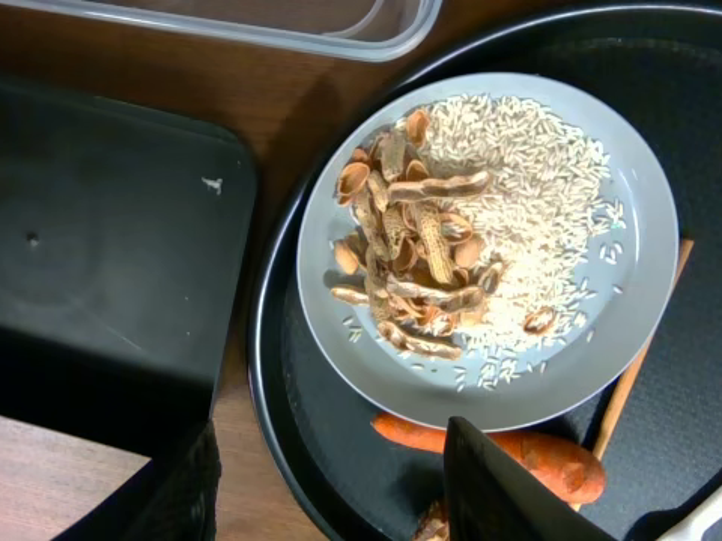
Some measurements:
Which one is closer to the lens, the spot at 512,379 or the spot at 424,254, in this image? the spot at 424,254
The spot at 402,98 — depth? 22.8 centimetres
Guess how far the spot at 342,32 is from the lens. 24.4 centimetres
